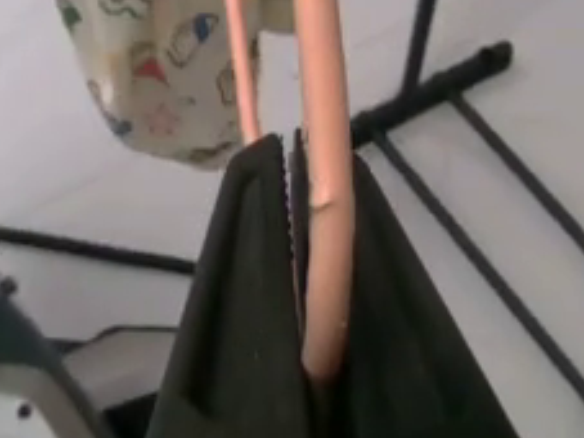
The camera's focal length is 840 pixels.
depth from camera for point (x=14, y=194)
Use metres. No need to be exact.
1.2
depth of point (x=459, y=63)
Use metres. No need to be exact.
1.3
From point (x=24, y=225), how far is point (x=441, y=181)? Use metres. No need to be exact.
0.6
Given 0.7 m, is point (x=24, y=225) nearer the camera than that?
no
